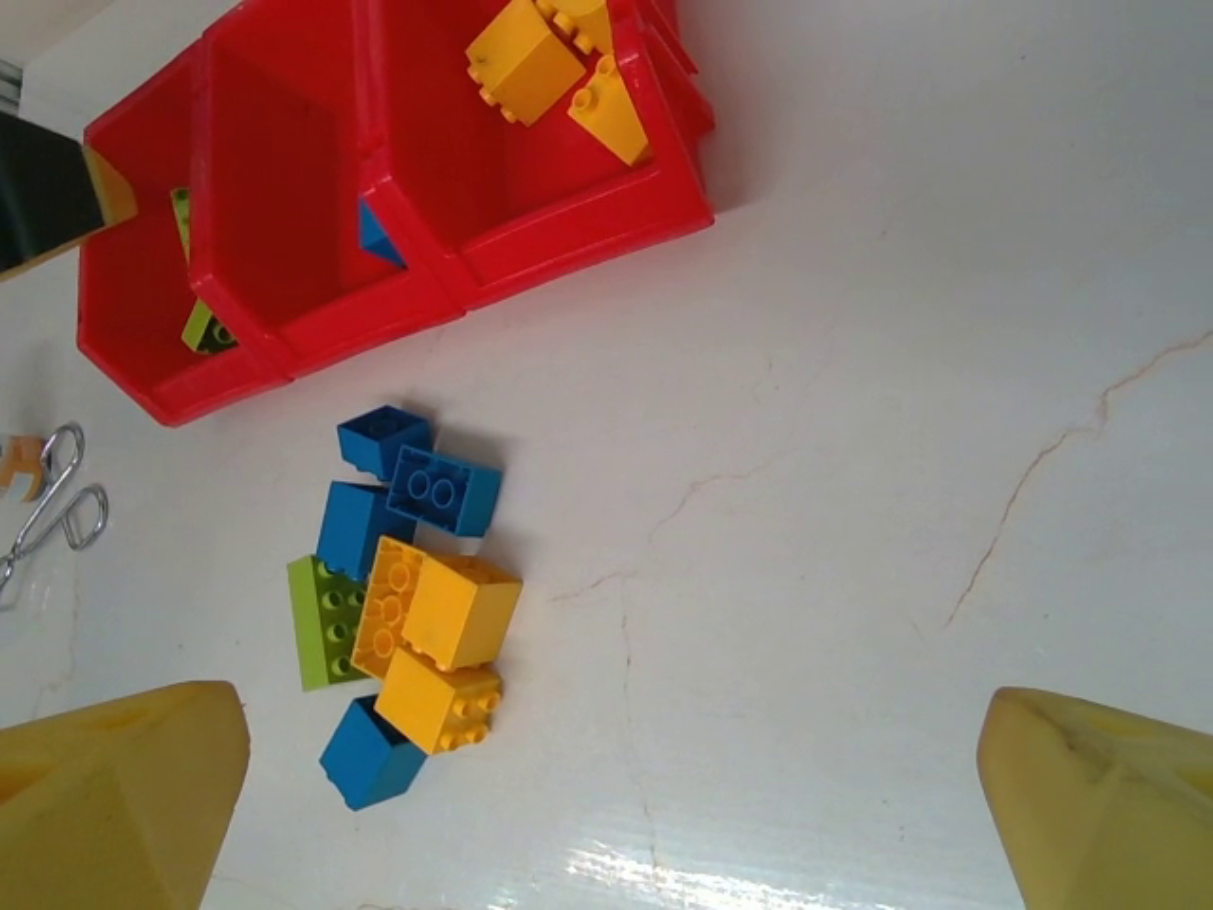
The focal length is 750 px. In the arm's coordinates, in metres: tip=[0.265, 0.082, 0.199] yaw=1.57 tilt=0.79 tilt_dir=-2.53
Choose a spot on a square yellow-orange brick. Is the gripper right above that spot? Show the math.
Square yellow-orange brick: at (465, 598)
Going straight down, the gripper lands at: (887, 628)
Offset right in the image ≈ -0.161 m
Offset up in the image ≈ 0.008 m
Image right, in the arm's axes = (cos(yaw), sin(yaw)) = (cos(1.57), sin(1.57)) = (0.001, 1.000)
Image up, in the arm's axes = (-sin(yaw), cos(yaw)) = (-1.000, 0.001)
Move = offset right · image right + offset up · image up = -0.161 · (0.001, 1.000) + 0.008 · (-1.000, 0.001) = (-0.008, -0.161) m
Target = tip + move = (0.265, 0.082) + (-0.008, -0.161) = (0.257, -0.079) m
Distance to move = √((-0.008)² + (-0.161)²) = 0.161 m
Lined up (within 0.02 m)? 0.161 ≥ 0.02, so no
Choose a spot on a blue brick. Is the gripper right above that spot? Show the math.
Blue brick: at (361, 520)
Going straight down, the gripper lands at: (887, 628)
Offset right in the image ≈ -0.226 m
Offset up in the image ≈ 0.042 m
Image right, in the arm's axes = (cos(yaw), sin(yaw)) = (cos(1.57), sin(1.57)) = (0.001, 1.000)
Image up, in the arm's axes = (-sin(yaw), cos(yaw)) = (-1.000, 0.001)
Move = offset right · image right + offset up · image up = -0.226 · (0.001, 1.000) + 0.042 · (-1.000, 0.001) = (-0.042, -0.226) m
Target = tip + move = (0.265, 0.082) + (-0.042, -0.226) = (0.223, -0.144) m
Distance to move = √((-0.042)² + (-0.226)²) = 0.230 m
Lined up (within 0.02 m)? 0.230 ≥ 0.02, so no
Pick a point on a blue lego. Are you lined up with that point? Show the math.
Blue lego: at (368, 759)
Going straight down, the gripper lands at: (887, 628)
Offset right in the image ≈ -0.215 m
Offset up in the image ≈ -0.064 m
Image right, in the arm's axes = (cos(yaw), sin(yaw)) = (cos(1.57), sin(1.57)) = (0.001, 1.000)
Image up, in the arm's axes = (-sin(yaw), cos(yaw)) = (-1.000, 0.001)
Move = offset right · image right + offset up · image up = -0.215 · (0.001, 1.000) + (-0.064) · (-1.000, 0.001) = (0.064, -0.215) m
Target = tip + move = (0.265, 0.082) + (0.064, -0.215) = (0.329, -0.133) m
Distance to move = √(0.064² + (-0.215)²) = 0.224 m
Lined up (within 0.02 m)? 0.224 ≥ 0.02, so no
